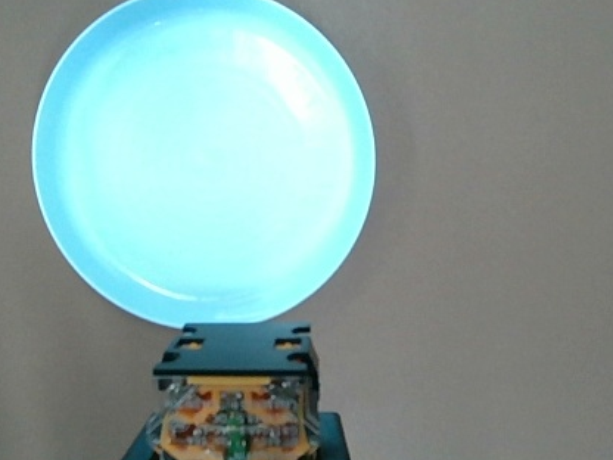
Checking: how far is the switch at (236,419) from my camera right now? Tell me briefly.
Somewhere near 4.9 inches.
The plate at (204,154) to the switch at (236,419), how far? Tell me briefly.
Roughly 8.8 inches.
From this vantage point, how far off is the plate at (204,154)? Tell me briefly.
12.9 inches or so.
